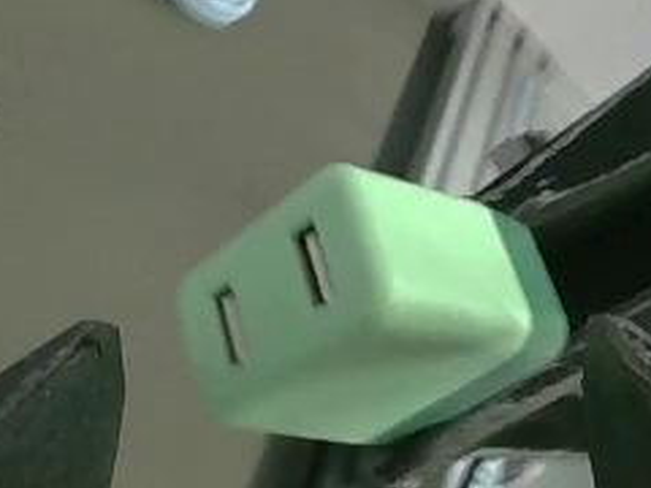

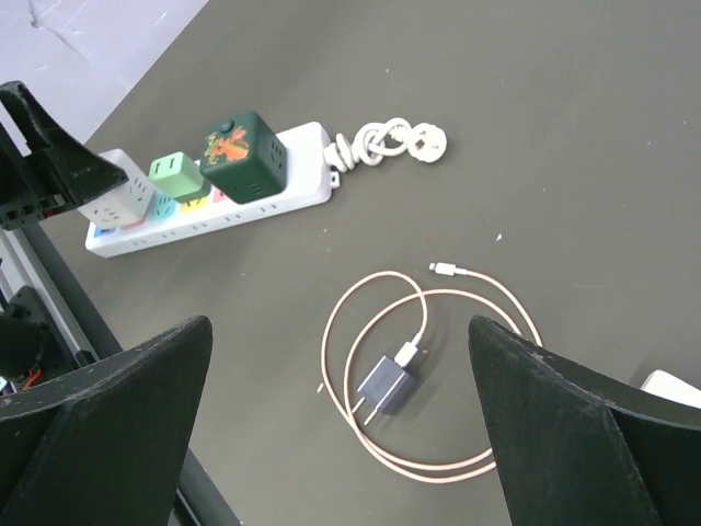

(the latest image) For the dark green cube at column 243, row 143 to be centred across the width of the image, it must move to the right.
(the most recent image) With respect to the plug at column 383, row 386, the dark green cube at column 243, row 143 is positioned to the left in the frame.
